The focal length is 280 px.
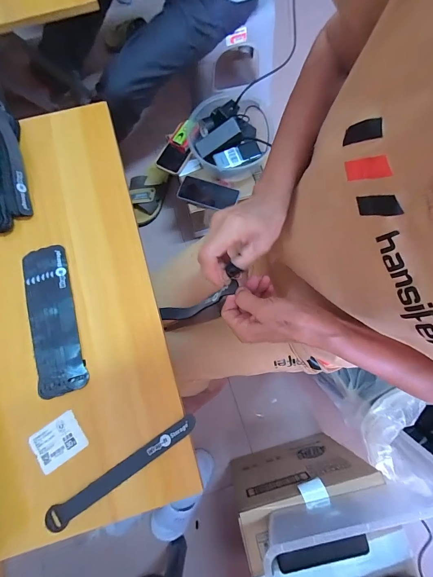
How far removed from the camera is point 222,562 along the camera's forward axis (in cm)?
73.9

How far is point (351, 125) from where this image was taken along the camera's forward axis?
0.22 meters

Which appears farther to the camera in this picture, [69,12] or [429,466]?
[429,466]

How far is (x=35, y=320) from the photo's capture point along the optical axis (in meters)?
0.38

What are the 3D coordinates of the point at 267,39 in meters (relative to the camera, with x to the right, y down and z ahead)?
(0.165, -0.804, 0.910)

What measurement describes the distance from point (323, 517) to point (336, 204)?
1.856 feet

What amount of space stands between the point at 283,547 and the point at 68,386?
358 millimetres

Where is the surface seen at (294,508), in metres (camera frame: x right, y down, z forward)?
(0.142, 0.400, 0.513)

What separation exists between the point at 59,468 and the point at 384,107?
1.568 ft

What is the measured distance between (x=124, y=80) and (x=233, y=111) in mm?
286

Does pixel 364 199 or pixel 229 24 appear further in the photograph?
pixel 229 24

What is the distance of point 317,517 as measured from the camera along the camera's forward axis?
1.678 ft

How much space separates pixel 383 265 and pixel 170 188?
862mm

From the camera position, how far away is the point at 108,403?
0.35 meters

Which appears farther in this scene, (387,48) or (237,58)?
(237,58)

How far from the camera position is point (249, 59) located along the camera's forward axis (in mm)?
1141

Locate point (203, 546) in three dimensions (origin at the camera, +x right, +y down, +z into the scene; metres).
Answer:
(-0.034, 0.684, 0.747)

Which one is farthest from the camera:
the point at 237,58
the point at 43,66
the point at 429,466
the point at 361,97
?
the point at 237,58

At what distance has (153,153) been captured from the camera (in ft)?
3.50

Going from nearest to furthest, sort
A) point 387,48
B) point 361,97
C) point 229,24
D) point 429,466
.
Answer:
point 387,48
point 361,97
point 429,466
point 229,24

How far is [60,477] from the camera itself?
1.092 feet

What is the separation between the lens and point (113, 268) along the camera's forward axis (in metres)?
0.45

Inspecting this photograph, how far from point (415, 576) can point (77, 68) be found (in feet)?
6.09
